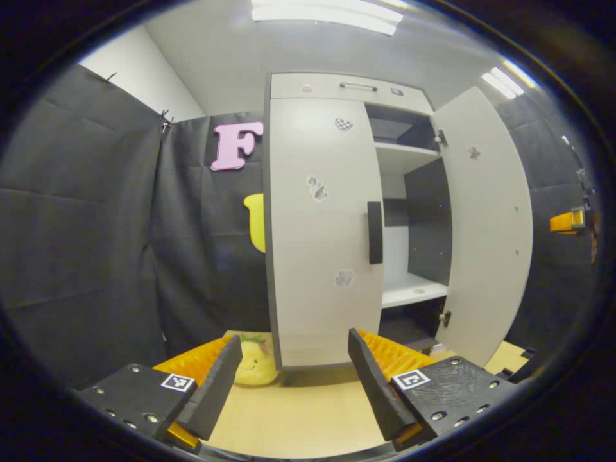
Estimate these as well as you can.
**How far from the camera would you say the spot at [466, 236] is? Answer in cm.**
It's about 44 cm away.

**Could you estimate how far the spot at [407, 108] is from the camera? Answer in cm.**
Depth: 48 cm.

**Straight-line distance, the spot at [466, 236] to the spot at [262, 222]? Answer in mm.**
Just about 873 mm.

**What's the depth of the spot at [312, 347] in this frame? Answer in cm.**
Approximately 48 cm.

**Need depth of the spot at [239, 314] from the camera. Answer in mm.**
That's 994 mm.

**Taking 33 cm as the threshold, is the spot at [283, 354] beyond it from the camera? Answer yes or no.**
Yes.

